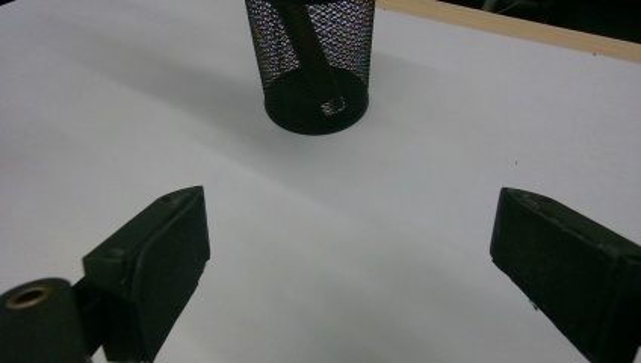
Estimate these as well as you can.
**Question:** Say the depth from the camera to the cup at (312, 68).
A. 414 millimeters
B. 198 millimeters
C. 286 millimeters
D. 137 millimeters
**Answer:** B

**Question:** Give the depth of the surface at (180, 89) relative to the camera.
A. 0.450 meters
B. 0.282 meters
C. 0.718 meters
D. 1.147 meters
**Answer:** B

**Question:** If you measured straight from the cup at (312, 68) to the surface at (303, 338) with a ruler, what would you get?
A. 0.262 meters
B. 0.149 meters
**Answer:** B

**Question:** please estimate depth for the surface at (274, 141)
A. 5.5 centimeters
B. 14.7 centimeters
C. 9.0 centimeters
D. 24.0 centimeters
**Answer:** D

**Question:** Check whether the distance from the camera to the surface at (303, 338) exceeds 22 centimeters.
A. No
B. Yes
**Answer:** A

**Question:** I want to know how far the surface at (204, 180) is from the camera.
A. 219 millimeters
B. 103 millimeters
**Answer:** A

